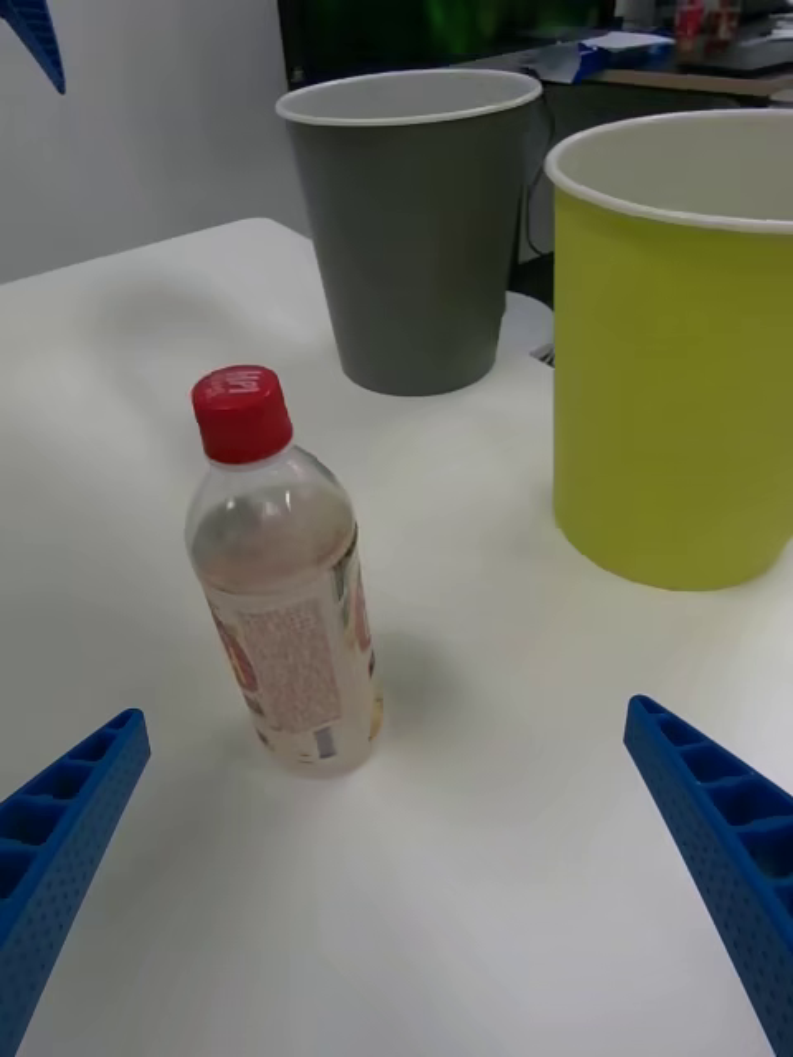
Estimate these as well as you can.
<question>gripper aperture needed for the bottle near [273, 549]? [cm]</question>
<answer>Maybe 6 cm.</answer>
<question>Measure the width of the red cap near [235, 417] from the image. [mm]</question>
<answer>The red cap near [235, 417]: about 28 mm.</answer>
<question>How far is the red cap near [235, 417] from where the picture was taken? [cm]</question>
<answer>I'd estimate 21 cm.</answer>
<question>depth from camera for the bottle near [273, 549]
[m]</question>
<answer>Somewhere near 0.23 m.</answer>
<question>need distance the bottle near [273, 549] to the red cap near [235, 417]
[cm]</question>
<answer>roughly 5 cm</answer>
